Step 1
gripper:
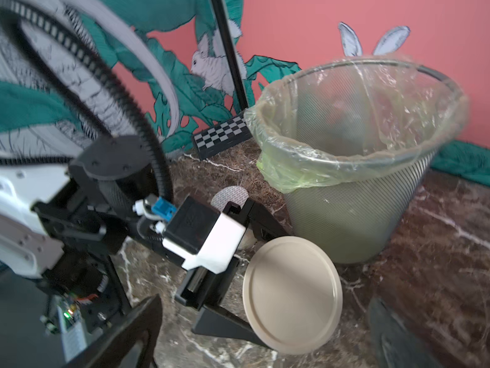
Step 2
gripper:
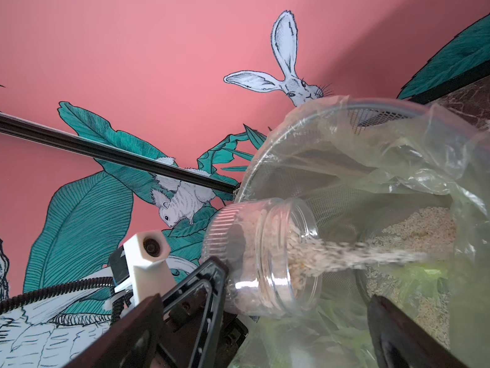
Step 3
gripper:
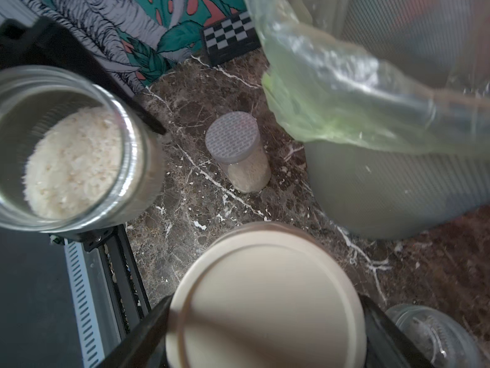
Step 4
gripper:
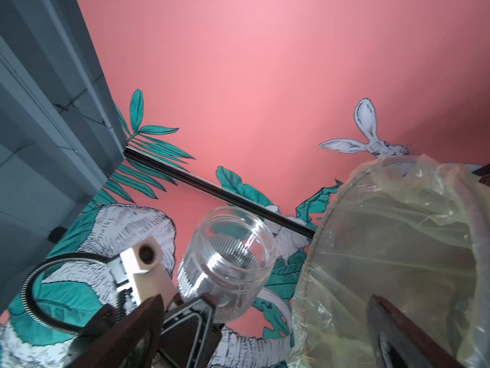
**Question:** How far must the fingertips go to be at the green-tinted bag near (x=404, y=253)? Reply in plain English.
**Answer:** About 35.1 cm.

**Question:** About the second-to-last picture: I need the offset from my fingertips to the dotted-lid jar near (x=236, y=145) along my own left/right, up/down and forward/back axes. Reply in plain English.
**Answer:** It needs 4.1 cm to the left, 0.1 cm up and 23.5 cm forward.

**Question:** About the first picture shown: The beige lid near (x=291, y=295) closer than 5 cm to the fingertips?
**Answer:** no

